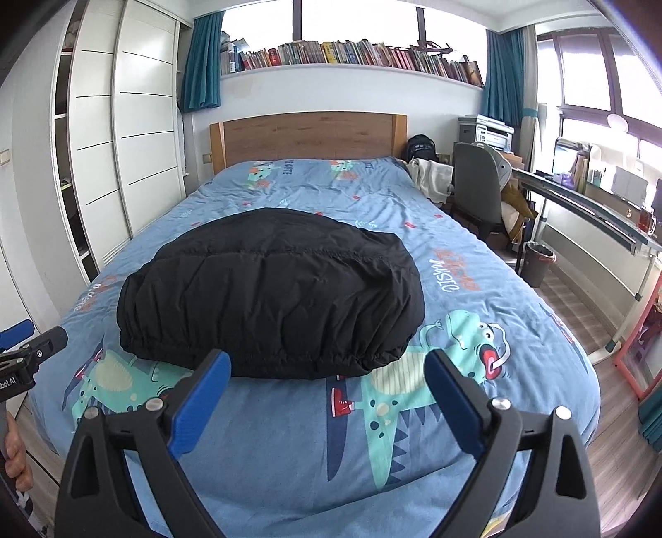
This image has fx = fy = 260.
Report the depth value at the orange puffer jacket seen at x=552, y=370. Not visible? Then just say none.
none
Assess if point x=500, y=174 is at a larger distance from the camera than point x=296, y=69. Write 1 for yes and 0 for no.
0
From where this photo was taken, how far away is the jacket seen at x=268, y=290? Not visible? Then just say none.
0.342 m
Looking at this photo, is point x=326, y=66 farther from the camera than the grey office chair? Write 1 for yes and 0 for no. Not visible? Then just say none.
1
